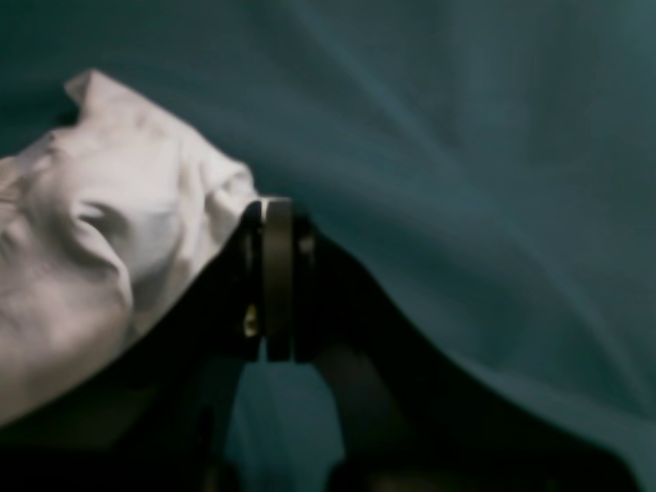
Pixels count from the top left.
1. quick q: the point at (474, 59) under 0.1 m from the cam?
Nope
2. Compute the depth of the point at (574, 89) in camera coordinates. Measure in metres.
It's about 0.173 m away.
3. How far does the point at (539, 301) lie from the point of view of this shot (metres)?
It's about 0.165 m away.
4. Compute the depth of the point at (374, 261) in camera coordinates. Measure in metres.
Estimated at 0.177 m.
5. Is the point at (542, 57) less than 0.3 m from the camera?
Yep
